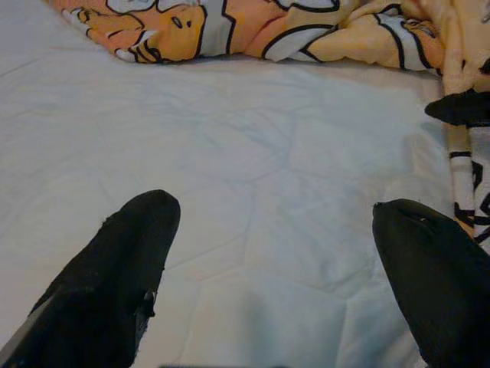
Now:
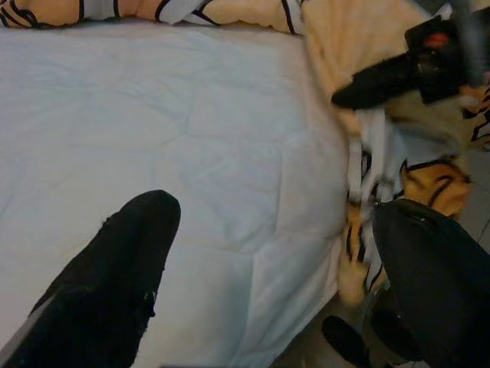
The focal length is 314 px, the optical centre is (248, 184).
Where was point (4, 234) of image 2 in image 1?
hidden
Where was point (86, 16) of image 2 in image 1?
[201, 53]
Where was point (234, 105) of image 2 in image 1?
[335, 142]
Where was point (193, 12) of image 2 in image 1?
[299, 50]
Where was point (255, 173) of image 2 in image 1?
[354, 214]
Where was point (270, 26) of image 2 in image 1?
[376, 62]
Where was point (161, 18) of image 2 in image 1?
[266, 56]
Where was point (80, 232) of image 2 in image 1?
[185, 252]
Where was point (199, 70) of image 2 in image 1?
[300, 105]
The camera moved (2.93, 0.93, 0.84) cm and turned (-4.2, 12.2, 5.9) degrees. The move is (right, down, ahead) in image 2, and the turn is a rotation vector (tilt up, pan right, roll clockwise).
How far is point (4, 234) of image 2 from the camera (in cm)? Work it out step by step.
Match in image 1: hidden, so can't triangulate
Depth ≈ 25.1 cm
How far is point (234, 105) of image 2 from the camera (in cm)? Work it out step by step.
Match in image 1: (335, 142)
Lens distortion: small
Without the rotation = (335, 142) rotated by (4.2, -12.2, -5.9) degrees = (261, 115)
Shift in x = 261 − 234 = 27 px
Pixels from centre = 261 − 248 = 13 px
Depth = (focal length × move right − pixels from centre × move ahead) ÷ shift = (314 × 2.93 − 13 × 0.84) ÷ 27 = (920.02 − 10.92) ÷ 27 = 909.1 ÷ 27 = 33.7 cm
